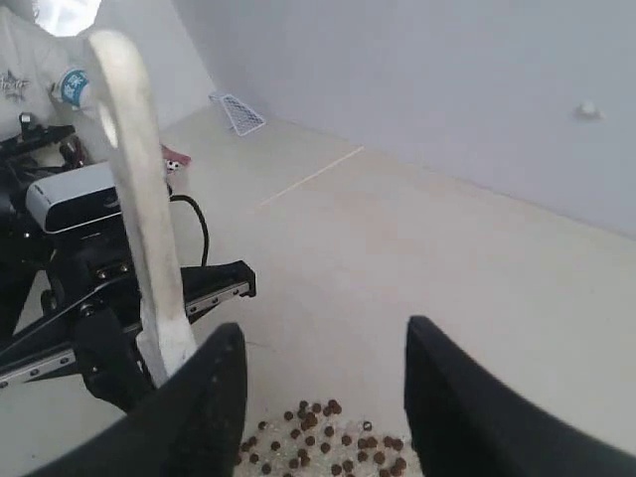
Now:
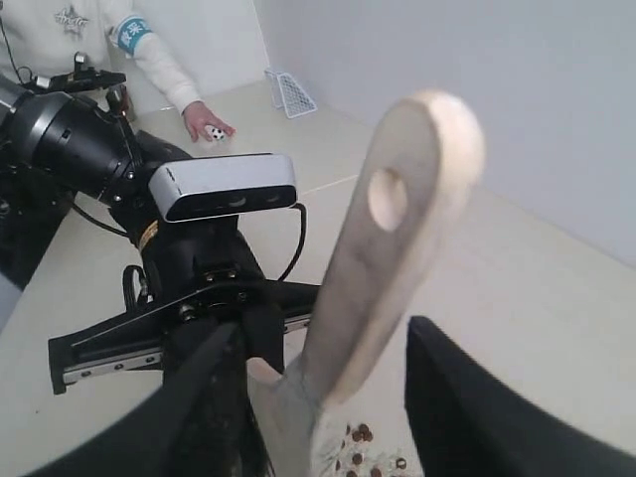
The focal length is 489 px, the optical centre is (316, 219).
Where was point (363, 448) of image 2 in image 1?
[333, 421]
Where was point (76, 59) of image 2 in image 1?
[21, 120]
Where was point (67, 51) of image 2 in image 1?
[11, 114]
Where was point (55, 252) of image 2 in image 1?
[32, 310]
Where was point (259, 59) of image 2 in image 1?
[204, 85]
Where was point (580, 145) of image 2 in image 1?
[486, 111]
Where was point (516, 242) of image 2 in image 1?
[453, 210]
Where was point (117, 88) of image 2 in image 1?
[70, 140]
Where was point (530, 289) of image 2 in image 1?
[467, 249]
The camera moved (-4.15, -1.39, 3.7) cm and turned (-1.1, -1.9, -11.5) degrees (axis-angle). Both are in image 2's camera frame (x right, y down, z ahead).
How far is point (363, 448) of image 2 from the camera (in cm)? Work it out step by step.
In image 1: (333, 421)
Lens distortion: small
Corrected for the turn = (333, 421) rotated by (1.1, 1.9, 11.5) degrees = (310, 411)
Parallax in x = 310 − 363 = -53 px
Pixels from centre = 310 − 316 = -6 px
Depth = (focal length × move right − pixels from centre × move ahead) / parallax = (489 × (-4.15) − (-6) × 3.7) / (-53) = (-2029.35 − (-22.2)) / (-53) = -2007.15 / (-53) = 37.9 cm
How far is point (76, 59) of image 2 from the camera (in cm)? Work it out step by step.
In image 1: (21, 120)
Lens distortion: small
Corrected for the turn = (21, 120) rotated by (1.1, 1.9, 11.5) degrees = (67, 58)
Parallax in x = 67 − 76 = -9 px, too small to triangulate
Depth by eye ≈ 157.2 cm
